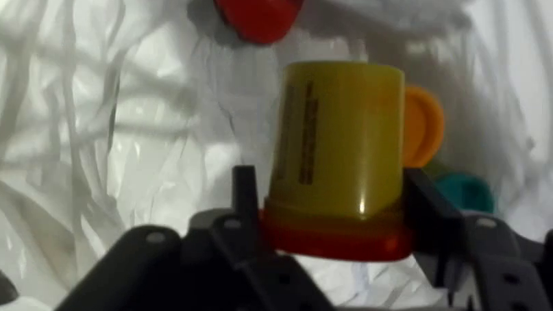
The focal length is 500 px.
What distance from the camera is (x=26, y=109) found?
0.219 metres

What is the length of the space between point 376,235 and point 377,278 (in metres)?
0.250

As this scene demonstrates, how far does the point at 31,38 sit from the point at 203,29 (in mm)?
95

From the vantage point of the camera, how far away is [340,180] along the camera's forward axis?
0.484 ft

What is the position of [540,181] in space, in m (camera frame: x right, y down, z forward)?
(0.140, 0.014, 0.281)

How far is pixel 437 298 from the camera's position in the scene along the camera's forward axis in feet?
1.229

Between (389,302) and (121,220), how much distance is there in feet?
0.690

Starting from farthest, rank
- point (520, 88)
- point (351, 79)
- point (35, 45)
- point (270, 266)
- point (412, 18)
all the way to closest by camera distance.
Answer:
point (520, 88) → point (412, 18) → point (35, 45) → point (351, 79) → point (270, 266)

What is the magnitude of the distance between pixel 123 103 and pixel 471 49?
187 mm

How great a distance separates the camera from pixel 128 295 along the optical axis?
9.7 centimetres

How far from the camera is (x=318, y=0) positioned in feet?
0.928

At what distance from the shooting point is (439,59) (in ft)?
0.914

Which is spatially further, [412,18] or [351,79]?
[412,18]

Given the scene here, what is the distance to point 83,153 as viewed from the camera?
10.50 inches

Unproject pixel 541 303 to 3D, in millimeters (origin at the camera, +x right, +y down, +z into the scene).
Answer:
(47, 26, 96)

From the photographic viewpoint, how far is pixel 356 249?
0.483ft

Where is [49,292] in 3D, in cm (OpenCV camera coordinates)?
(-10.4, 6.3, 22.6)

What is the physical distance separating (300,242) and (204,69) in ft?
0.529

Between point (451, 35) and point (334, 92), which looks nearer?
point (334, 92)

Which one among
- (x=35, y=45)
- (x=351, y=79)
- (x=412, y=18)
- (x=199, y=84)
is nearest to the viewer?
(x=351, y=79)

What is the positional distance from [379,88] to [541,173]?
0.171 m

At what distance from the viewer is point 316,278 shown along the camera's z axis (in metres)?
0.368
